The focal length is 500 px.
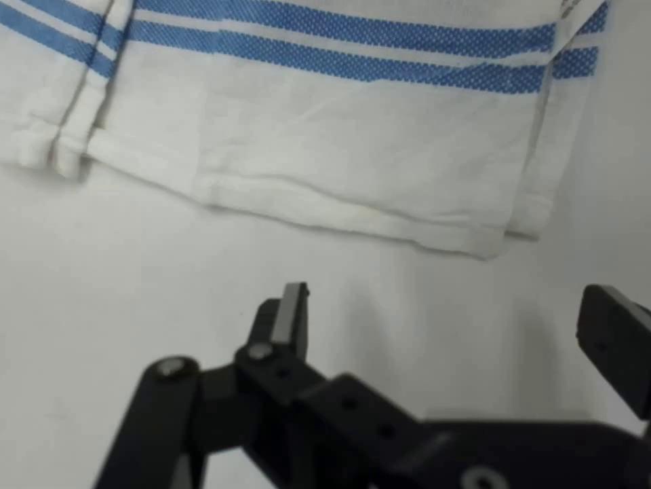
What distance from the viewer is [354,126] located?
8.05 inches

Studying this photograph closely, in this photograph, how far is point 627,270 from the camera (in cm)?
17.3

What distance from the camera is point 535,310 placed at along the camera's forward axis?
7.40 inches

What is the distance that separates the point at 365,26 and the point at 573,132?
89mm

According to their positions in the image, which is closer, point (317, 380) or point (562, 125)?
point (317, 380)

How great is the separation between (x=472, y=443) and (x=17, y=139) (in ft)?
0.842

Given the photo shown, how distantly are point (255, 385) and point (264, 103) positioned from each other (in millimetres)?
145

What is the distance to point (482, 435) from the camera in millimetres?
91

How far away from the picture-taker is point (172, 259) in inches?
10.17

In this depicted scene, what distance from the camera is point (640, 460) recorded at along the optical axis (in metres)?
0.074

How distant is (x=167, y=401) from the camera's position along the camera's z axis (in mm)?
99

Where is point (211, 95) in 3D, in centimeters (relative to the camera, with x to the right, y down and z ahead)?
(-5.1, -6.7, 22.8)

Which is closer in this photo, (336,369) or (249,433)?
(249,433)

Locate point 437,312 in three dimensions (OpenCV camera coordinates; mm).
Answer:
(46, 28, 204)

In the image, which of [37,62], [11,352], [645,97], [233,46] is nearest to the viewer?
[645,97]

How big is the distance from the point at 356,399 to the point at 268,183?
0.477ft

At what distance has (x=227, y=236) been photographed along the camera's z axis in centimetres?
24.2

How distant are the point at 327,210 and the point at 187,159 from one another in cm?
7.6

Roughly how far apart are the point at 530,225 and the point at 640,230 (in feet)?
0.119

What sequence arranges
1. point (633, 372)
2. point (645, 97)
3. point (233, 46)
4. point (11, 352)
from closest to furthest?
point (633, 372), point (645, 97), point (233, 46), point (11, 352)

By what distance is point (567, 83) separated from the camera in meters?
0.172

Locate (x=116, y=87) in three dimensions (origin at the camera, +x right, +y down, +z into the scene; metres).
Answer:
(-0.103, -0.077, 0.251)

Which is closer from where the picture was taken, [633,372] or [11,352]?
[633,372]
